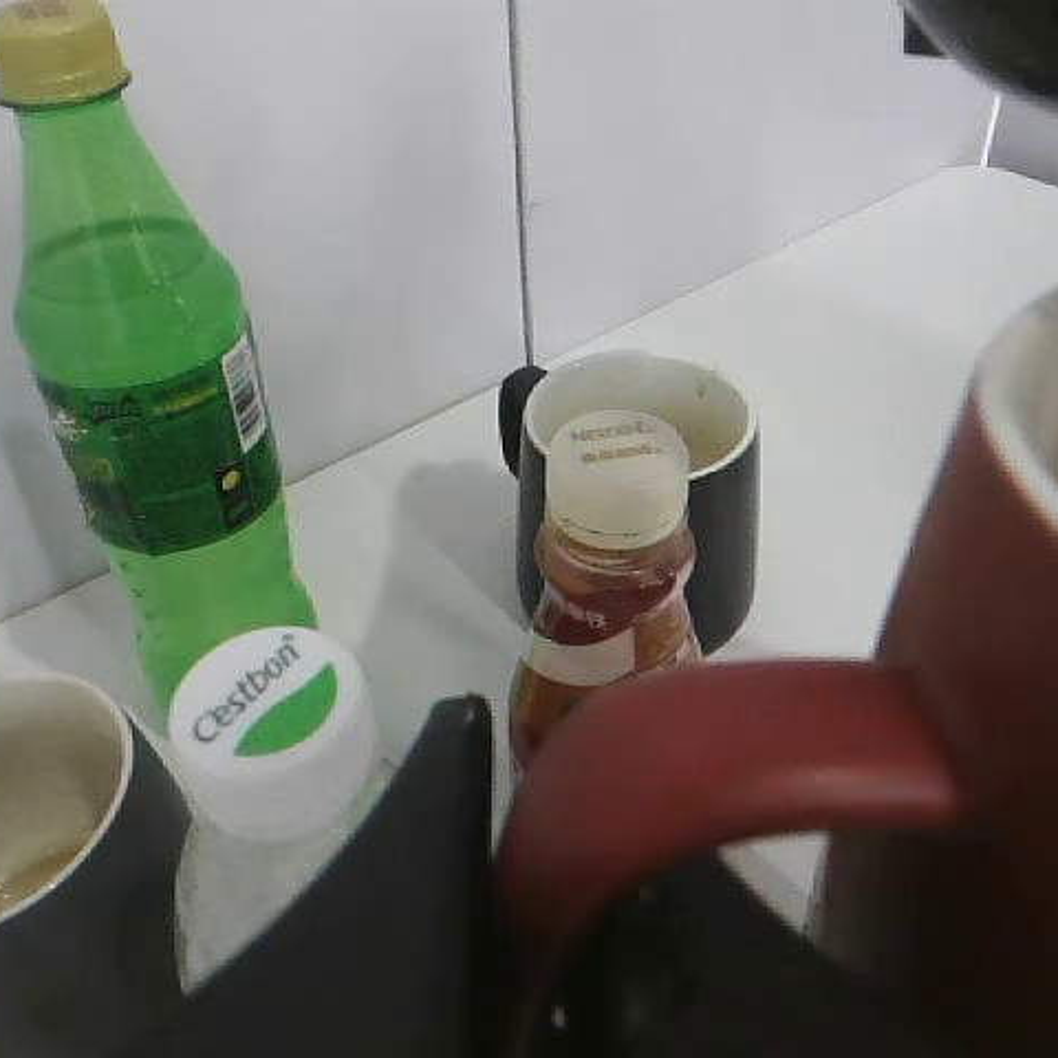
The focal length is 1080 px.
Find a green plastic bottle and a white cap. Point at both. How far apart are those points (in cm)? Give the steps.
Green plastic bottle: at (144, 422), depth ~ 29.0 cm
White cap: at (270, 770), depth ~ 16.7 cm
Offset in the image plane ~ 8.5 cm
Depth offset = 29.0 - 16.7 = 12.3 cm
Straight-line distance = sqrt(offset in the image plane**2 + depth offset**2) = sqrt(8.5**2 + 12.3**2) = 15.0 cm
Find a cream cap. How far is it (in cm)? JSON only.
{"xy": [618, 486], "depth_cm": 23.5}
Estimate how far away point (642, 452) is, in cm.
24.2
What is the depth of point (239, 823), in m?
0.173
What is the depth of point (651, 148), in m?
0.532
